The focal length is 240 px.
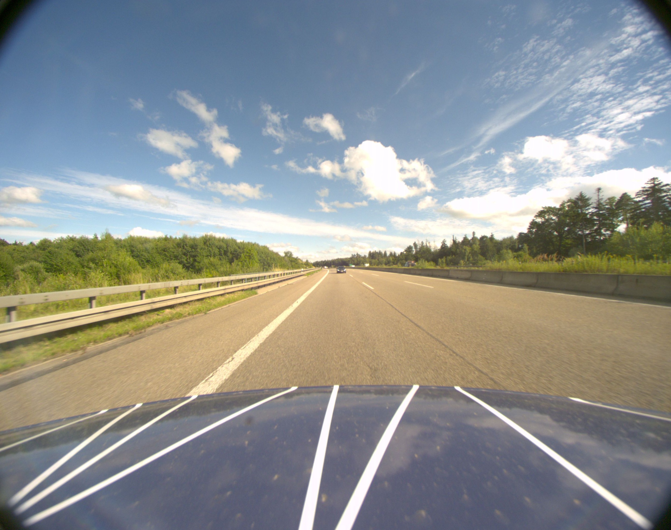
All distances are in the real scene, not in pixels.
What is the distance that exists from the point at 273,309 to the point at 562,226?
97872 millimetres

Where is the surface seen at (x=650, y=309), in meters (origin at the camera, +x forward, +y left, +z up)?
(7.11, -9.47, -1.25)

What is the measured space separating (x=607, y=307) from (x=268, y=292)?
1498 cm

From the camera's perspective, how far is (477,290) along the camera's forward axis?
12847mm

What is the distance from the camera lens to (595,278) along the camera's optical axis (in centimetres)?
981

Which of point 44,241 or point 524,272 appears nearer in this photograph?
point 524,272

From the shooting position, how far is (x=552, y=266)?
12756mm

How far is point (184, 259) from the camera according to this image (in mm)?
70949

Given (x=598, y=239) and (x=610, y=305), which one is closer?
(x=610, y=305)

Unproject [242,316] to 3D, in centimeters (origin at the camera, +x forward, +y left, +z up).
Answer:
(814, 325, -169)

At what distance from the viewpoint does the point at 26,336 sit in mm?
4053

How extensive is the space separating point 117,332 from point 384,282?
1772cm

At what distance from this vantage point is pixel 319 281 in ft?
81.6

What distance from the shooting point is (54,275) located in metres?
46.4

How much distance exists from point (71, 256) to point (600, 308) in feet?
281

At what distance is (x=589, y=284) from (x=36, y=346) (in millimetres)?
17482

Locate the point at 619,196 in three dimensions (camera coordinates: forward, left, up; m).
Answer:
(66.11, -79.29, 20.09)

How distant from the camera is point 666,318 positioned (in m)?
6.04

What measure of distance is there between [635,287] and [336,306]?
10.8 metres

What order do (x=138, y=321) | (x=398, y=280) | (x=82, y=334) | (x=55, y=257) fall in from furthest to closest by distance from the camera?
(x=55, y=257) → (x=398, y=280) → (x=138, y=321) → (x=82, y=334)

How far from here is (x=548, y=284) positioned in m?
11.9

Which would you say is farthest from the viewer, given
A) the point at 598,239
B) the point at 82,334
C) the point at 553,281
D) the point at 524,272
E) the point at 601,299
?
the point at 598,239

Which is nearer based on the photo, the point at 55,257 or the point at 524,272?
the point at 524,272
